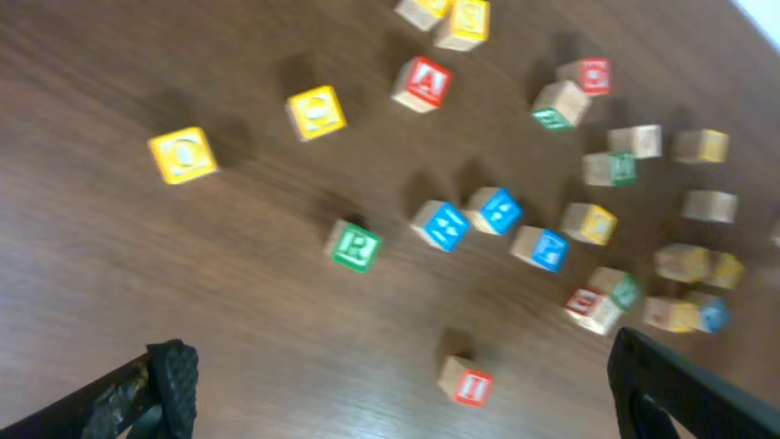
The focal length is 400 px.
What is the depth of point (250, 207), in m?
0.301
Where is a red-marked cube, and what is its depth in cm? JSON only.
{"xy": [589, 71], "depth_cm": 35.1}
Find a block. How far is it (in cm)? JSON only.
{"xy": [179, 148], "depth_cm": 25.5}
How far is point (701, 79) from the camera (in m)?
0.439
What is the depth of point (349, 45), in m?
0.313
